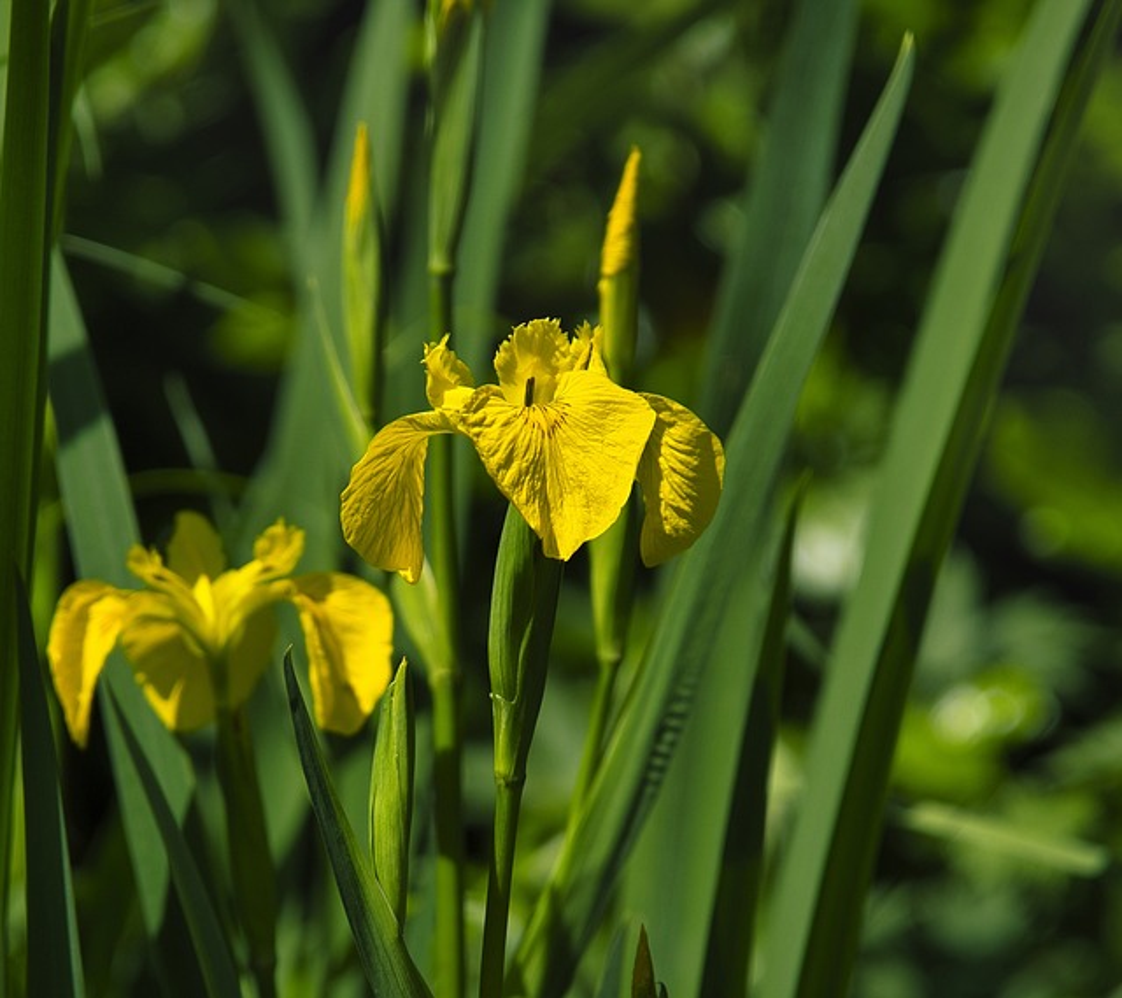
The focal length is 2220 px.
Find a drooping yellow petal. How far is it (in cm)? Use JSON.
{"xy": [563, 455], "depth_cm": 46.3}
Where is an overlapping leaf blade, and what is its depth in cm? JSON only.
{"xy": [351, 867], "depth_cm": 47.0}
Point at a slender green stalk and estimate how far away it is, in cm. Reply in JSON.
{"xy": [623, 532], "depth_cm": 53.1}
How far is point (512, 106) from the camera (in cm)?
78.8
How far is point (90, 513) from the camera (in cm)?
60.4
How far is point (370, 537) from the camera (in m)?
0.467
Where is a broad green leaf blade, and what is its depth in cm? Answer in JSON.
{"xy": [107, 560], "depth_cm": 60.3}
